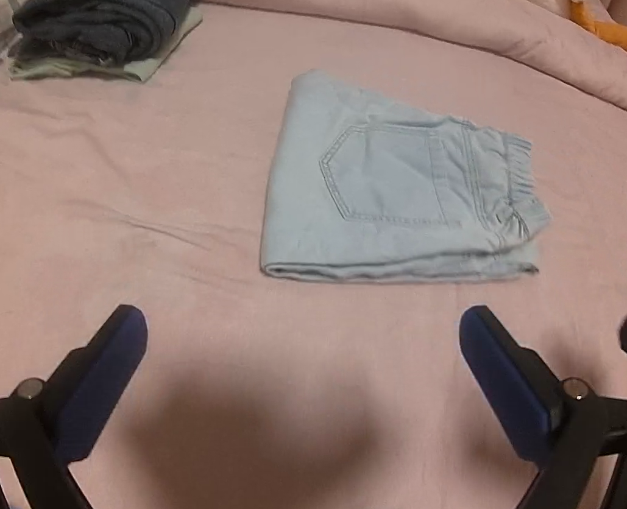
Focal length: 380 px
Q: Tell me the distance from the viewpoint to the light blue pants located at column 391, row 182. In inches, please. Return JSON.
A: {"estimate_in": 12.4}
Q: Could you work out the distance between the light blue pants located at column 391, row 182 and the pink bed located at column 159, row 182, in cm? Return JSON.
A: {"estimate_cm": 20.1}
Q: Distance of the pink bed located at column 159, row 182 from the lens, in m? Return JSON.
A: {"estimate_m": 0.301}
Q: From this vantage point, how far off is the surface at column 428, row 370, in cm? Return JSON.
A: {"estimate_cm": 24.9}
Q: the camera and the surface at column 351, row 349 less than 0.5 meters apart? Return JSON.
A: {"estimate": true}
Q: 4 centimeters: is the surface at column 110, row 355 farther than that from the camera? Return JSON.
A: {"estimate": true}
